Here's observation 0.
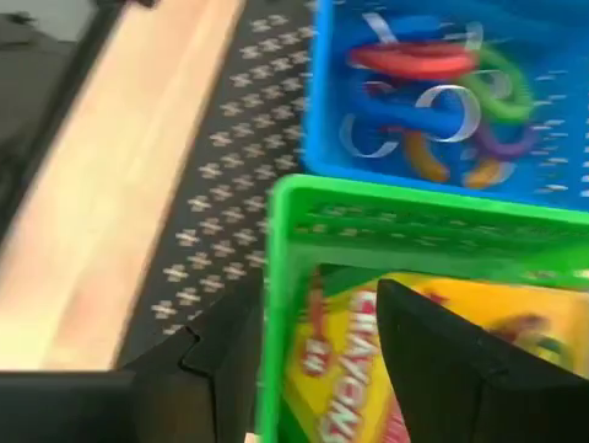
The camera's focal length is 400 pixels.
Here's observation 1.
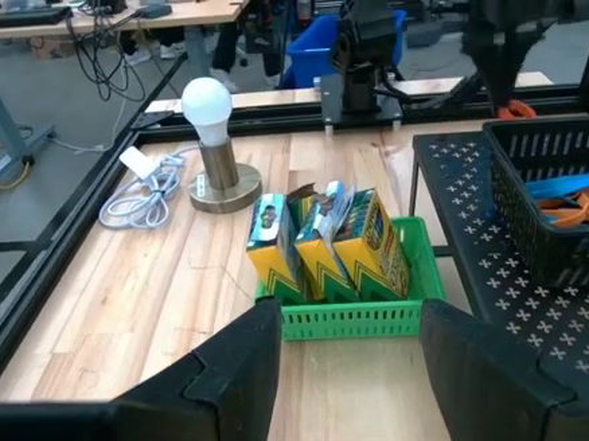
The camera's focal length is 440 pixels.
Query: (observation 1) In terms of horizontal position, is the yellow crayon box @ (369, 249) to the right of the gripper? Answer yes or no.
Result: yes
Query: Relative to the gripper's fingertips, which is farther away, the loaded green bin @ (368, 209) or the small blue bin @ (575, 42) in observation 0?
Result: the small blue bin
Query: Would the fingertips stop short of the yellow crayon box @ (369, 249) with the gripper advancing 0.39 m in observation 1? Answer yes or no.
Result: no
